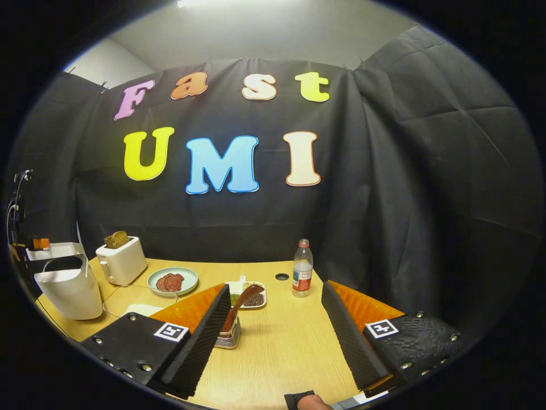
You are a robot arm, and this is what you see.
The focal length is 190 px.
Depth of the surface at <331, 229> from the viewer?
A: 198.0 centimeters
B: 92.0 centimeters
B: 92.0 centimeters
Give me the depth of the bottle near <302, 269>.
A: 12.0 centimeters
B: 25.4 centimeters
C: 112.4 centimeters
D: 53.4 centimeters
D: 53.4 centimeters
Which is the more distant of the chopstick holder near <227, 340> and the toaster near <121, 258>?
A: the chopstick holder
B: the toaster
B: the toaster
